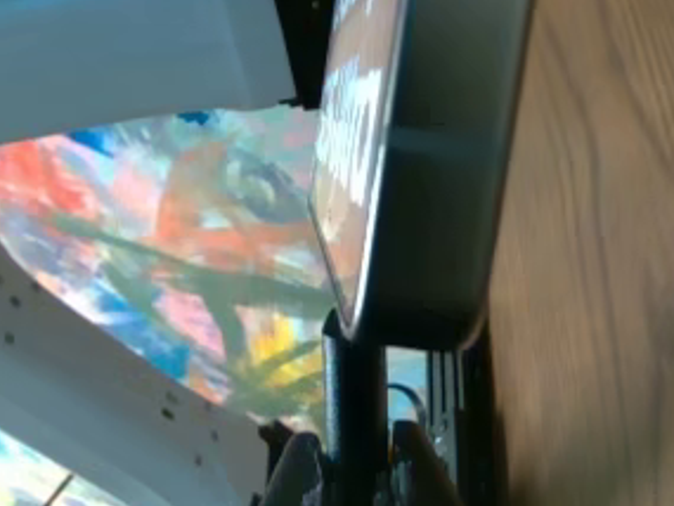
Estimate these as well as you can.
Input: How far back from the lens is the spot at (150,164) (cm)?
Output: 103.4
Input: Is the plug @ (353,471) or the spot at (665,469) the nearer one?
Output: plug @ (353,471)
Input: The spot at (391,497) — depth (cm)?
Output: 8.4
Input: depth from camera for the spot at (604,180)
In cm, please.
Output: 45.9
Input: The spot at (204,284) or the spot at (658,183), farther from camera?
Output: spot at (204,284)
Input: Range to the spot at (658,308) (cm)?
Output: 37.6
